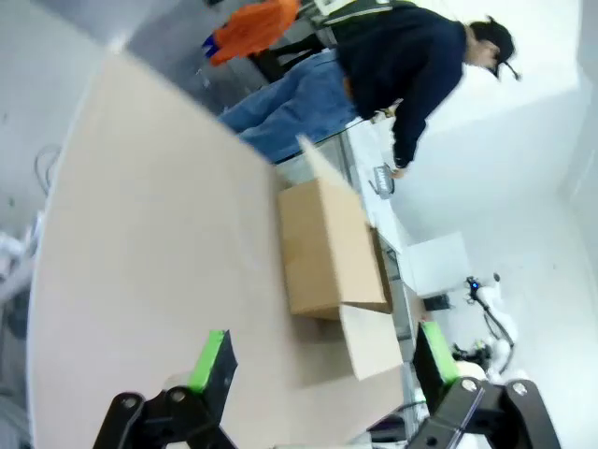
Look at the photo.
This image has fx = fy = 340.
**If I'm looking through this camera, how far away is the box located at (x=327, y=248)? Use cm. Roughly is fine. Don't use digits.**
fifty-nine centimetres

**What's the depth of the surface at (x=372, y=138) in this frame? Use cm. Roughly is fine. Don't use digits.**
two hundred centimetres

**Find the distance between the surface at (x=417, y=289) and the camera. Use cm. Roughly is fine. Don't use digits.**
two hundred fifty-two centimetres

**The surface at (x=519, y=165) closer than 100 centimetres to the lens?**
no

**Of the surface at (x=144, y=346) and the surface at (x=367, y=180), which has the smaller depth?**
the surface at (x=144, y=346)

